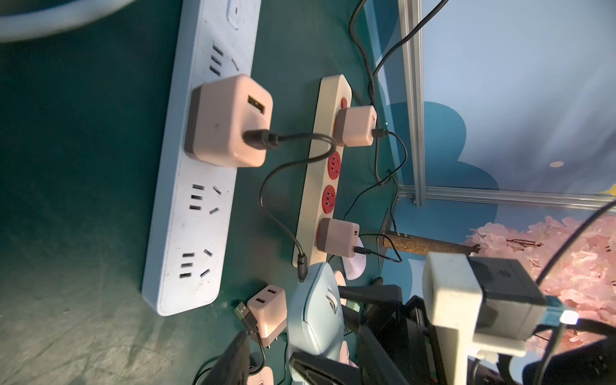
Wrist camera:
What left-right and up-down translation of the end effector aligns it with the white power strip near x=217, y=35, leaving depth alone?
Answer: left by 0.06 m and up by 0.12 m
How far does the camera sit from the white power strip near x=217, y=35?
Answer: 0.14 m
